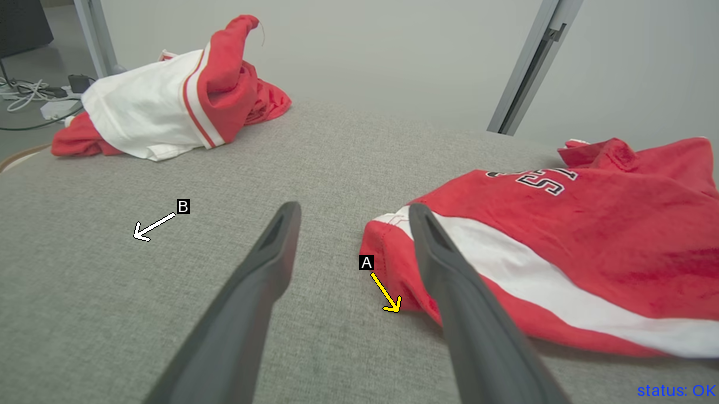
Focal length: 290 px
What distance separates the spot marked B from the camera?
0.185 m
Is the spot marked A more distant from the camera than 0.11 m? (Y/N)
Y
